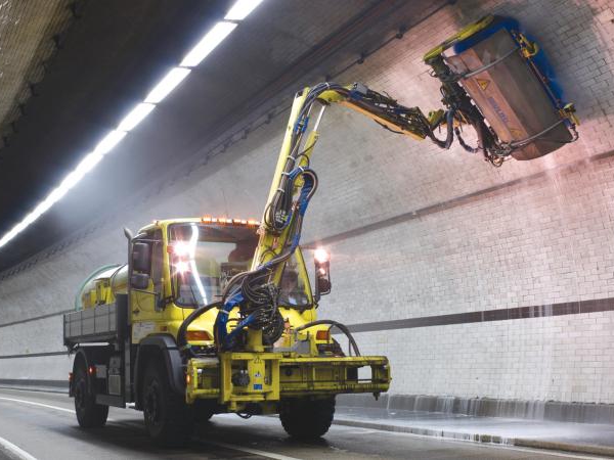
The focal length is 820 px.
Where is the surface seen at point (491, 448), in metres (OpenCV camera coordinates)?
(2.06, 2.44, 9.28)

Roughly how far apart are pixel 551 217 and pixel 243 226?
4.46 metres

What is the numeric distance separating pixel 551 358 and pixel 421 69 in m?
4.64

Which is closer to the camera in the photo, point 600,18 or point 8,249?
point 600,18

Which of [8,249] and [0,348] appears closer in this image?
[8,249]

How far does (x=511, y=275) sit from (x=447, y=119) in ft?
10.2

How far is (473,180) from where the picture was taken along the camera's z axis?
517 inches

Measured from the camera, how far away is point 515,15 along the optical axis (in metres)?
10.3

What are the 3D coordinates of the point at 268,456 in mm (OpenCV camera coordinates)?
(-429, 2531, 9178)

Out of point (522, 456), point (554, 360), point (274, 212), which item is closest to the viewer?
point (522, 456)

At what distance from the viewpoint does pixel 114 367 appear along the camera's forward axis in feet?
38.7

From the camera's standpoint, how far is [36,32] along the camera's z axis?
1157 centimetres

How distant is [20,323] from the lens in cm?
3883

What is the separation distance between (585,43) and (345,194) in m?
6.68

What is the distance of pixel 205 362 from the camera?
917 cm

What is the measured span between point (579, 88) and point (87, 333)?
8.07m

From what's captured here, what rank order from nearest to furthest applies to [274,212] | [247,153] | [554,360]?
[274,212] → [554,360] → [247,153]

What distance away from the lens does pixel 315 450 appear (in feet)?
31.8

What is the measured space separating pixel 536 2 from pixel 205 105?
283 inches

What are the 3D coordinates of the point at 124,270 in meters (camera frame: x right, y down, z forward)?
(-2.76, 0.61, 12.34)

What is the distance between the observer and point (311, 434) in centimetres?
1096

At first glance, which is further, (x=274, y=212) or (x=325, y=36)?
(x=325, y=36)

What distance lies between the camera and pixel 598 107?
1051 centimetres
